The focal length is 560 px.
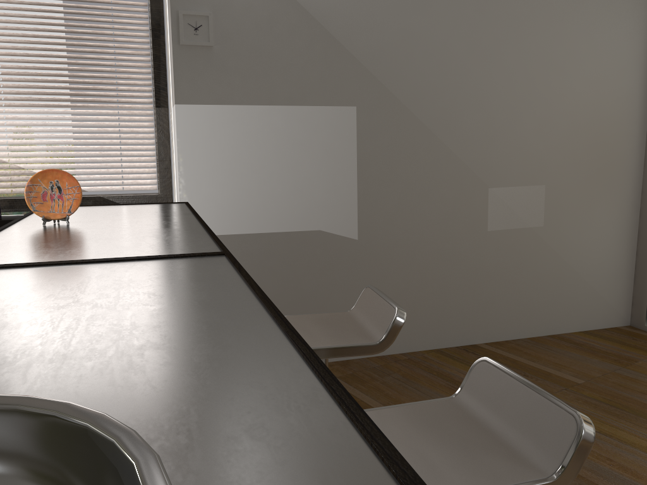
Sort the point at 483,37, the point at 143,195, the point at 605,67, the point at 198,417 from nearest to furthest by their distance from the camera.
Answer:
the point at 198,417 < the point at 143,195 < the point at 483,37 < the point at 605,67

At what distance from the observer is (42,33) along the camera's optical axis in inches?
518

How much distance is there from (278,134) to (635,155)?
273 centimetres

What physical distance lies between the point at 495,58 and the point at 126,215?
2.67 m

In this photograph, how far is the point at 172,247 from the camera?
1485 mm

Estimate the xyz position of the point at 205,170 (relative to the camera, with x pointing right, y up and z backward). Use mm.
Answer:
(-692, 422, -3272)

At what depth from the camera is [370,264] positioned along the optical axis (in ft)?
12.1

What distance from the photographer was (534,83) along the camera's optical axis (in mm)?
3844

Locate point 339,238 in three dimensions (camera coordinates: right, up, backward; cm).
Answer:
(10, 3, -359)

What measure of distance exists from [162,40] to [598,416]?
127 inches

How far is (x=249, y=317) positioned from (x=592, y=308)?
13.4 feet

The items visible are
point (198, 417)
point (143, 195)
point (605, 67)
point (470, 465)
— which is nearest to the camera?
point (198, 417)

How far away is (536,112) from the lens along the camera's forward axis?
388 cm

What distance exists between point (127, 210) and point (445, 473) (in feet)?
5.88

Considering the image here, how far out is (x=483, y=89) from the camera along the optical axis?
3.73 m

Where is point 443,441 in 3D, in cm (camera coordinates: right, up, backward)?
(27, -44, -125)

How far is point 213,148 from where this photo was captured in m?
3.27

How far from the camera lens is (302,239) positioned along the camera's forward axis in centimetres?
352

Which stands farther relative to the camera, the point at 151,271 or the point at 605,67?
the point at 605,67

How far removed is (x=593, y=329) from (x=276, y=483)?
4.47 m

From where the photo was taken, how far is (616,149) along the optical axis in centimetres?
414

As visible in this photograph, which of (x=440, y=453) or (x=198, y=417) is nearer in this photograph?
(x=198, y=417)

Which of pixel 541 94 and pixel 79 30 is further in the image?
pixel 541 94
